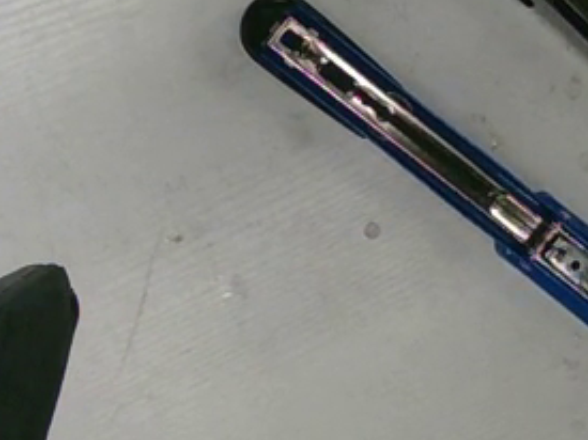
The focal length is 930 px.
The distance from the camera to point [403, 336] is thirty-nine centimetres.
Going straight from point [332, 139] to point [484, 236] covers eight centimetres.
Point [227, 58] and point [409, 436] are eighteen centimetres apart.
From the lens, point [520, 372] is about forty centimetres away.
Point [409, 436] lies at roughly forty centimetres from the camera.
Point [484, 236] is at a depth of thirty-eight centimetres.
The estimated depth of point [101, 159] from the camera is thirty-six centimetres.
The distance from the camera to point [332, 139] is thirty-six centimetres.
